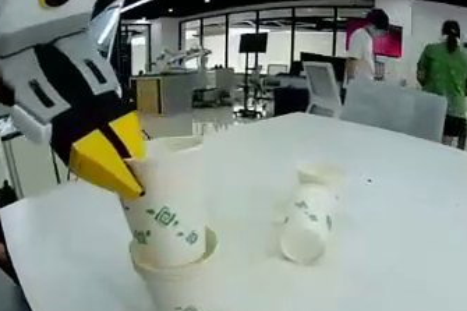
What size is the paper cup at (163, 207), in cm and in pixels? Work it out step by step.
True span ~ 9.3 cm
Opposite edges: (163, 138), (163, 267)
Span in the image = 267 - 138 = 129 px
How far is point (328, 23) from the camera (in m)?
5.05
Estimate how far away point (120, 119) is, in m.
0.17
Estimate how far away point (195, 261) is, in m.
0.21
